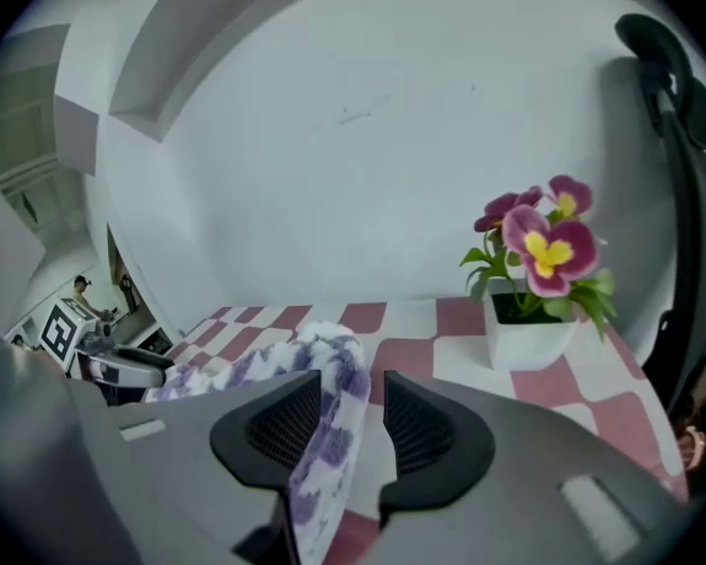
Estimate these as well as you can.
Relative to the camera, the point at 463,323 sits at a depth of 8 inches.
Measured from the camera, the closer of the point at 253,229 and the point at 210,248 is the point at 253,229.
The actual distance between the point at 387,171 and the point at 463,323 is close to 9 inches.
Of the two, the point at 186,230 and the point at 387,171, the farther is the point at 186,230.
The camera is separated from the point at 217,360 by 10 inches.
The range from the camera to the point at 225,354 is 11 inches.
